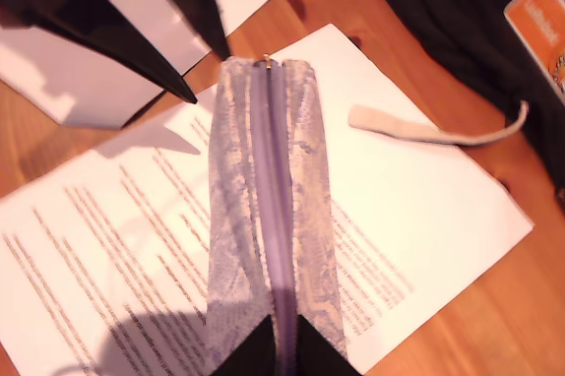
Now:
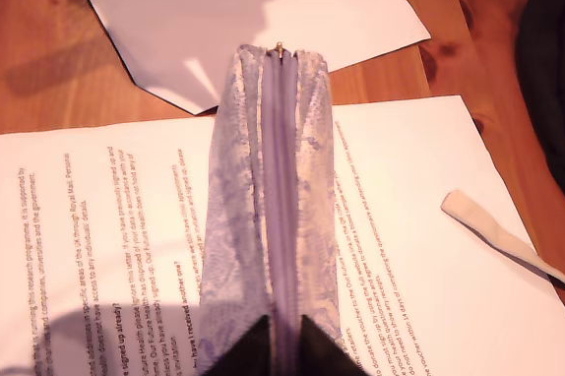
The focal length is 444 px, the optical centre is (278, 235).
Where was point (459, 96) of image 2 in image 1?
[331, 24]
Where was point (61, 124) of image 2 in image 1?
[18, 182]
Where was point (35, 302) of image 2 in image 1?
[62, 326]
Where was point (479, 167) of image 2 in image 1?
[369, 77]
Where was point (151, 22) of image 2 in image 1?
[49, 68]
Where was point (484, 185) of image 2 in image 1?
[377, 90]
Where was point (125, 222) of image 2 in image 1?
[102, 240]
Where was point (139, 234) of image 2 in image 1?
[118, 245]
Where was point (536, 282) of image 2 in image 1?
[445, 153]
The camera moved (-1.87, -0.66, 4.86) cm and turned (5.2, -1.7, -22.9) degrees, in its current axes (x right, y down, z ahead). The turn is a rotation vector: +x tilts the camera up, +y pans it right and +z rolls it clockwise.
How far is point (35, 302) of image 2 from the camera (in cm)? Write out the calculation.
Same point in image 1: (62, 326)
Lens distortion: small
Corrected for the turn = (62, 326) rotated by (-5.2, 1.7, 22.9) degrees = (49, 277)
Parallax in y = 277 - 302 = -25 px
Pixels from centre = 277 - 235 = 42 px
Depth = (focal length * move down - pixels from centre * move ahead) / parallax = (444 * (-0.66) - 42 * 4.86) / (-25) = (-293.04 - 204.12) / (-25) = -497.16 / (-25) = 19.9 cm
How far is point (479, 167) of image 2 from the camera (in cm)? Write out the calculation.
Same point in image 1: (369, 77)
Lens distortion: small
Corrected for the turn = (369, 77) rotated by (-5.2, 1.7, 22.9) degrees = (426, 168)
Parallax in x = 426 - 479 = -53 px
Pixels from centre = 426 - 278 = 148 px
Depth = (focal length * move right - pixels from centre * move ahead) / parallax = (444 * (-1.87) - 148 * 4.86) / (-53) = (-830.28 - 719.28) / (-53) = -1549.56 / (-53) = 29.2 cm
